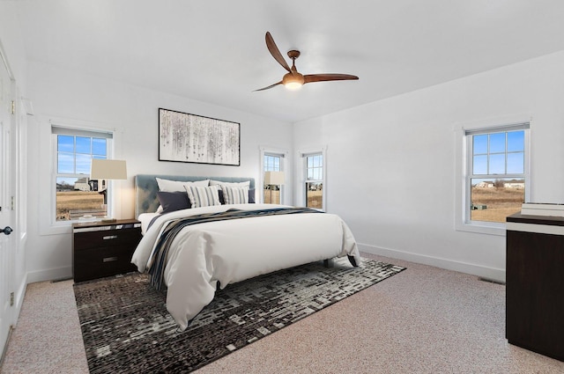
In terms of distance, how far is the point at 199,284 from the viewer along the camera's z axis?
222cm

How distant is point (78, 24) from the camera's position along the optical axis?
256 centimetres

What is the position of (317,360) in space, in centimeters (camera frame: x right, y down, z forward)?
(23, 112, 181)

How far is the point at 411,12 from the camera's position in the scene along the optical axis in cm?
236

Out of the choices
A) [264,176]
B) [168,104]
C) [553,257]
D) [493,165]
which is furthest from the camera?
[264,176]

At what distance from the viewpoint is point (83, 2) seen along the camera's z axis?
2.26 metres

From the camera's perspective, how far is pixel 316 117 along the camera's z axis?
567 centimetres

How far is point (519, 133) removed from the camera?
343 cm

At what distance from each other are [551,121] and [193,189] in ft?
14.4

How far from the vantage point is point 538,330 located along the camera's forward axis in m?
1.87

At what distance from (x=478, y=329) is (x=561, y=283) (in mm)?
672

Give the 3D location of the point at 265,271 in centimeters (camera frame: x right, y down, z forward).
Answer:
(-16, 84, 279)

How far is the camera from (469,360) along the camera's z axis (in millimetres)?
1800

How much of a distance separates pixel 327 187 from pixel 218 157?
2.14 meters

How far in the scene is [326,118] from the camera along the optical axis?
18.0 feet

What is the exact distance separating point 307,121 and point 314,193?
1.53 meters

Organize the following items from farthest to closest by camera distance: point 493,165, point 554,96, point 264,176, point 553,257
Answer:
point 264,176 → point 493,165 → point 554,96 → point 553,257

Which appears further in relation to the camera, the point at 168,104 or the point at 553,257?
the point at 168,104

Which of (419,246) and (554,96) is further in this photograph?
(419,246)

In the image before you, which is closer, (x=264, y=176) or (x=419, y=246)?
(x=419, y=246)

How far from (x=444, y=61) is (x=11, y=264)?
4549mm

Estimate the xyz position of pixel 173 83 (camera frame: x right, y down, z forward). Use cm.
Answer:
(-154, -147, 396)

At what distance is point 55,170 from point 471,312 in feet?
15.8
